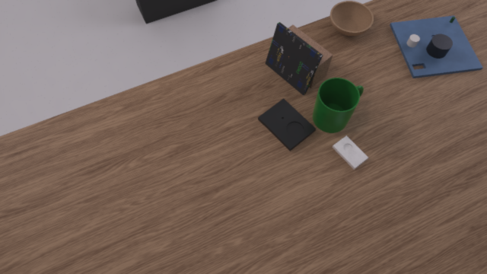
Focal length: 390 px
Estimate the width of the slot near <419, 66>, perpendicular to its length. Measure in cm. 1.6
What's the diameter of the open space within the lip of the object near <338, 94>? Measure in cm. 8.1
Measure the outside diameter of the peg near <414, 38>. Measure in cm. 2.4
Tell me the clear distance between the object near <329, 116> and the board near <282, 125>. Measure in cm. 1.0
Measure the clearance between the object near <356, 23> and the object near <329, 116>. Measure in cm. 18.1
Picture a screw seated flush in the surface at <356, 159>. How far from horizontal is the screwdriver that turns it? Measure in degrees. 89
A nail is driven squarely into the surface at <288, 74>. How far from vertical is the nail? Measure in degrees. 75
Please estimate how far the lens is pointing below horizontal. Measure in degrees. 62
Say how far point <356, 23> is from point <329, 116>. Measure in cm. 34.7
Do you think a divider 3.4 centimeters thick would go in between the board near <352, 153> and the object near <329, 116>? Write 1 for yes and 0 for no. 0
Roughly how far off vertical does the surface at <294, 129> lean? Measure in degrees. 90
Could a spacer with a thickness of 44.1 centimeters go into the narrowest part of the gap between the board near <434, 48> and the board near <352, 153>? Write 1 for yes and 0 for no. 0
